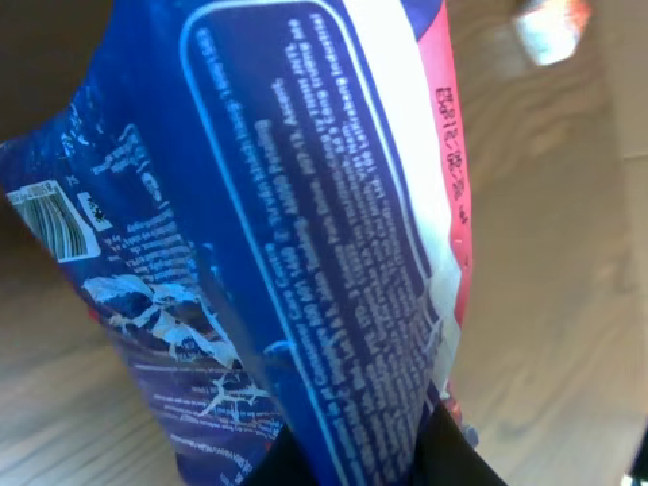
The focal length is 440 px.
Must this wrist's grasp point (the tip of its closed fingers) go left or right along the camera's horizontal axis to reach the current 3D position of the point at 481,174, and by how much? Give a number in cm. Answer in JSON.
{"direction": "right", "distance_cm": 10.9}

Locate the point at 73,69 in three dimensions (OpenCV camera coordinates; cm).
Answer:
(-8.5, -5.9, 15.6)

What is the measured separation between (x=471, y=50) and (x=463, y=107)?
0.159 ft

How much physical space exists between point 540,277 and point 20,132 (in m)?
0.368

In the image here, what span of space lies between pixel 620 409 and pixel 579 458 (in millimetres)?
129

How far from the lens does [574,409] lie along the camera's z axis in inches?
15.83

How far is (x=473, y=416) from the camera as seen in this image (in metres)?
0.296

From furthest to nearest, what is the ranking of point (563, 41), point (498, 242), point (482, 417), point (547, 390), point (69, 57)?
point (563, 41) → point (547, 390) → point (498, 242) → point (482, 417) → point (69, 57)

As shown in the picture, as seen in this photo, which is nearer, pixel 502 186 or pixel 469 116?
pixel 469 116

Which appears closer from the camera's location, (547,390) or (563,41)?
(547,390)

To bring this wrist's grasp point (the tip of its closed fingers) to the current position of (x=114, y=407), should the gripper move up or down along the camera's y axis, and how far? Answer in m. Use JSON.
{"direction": "down", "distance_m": 0.023}

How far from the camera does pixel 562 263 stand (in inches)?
15.70

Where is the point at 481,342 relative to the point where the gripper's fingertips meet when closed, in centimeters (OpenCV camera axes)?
(10.5, 3.7, 21.2)

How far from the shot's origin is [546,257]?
376mm

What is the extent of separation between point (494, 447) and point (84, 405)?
0.277 meters

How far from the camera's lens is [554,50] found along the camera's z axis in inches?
15.68

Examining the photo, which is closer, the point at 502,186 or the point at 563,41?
the point at 502,186

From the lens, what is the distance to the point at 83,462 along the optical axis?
0.505 ft

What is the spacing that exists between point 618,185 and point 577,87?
154 mm

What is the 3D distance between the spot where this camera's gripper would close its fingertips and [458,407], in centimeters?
21.8

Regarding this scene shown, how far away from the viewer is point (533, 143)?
371 mm

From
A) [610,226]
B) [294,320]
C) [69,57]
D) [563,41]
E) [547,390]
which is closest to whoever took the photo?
[294,320]

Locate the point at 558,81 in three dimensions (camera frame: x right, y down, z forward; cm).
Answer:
(23.1, -15.9, 41.1)

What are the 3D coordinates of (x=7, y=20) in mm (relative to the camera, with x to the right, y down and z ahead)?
(-99, -70, 145)

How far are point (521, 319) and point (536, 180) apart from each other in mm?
124

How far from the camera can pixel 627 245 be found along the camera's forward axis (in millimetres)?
531

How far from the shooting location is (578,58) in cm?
45.1
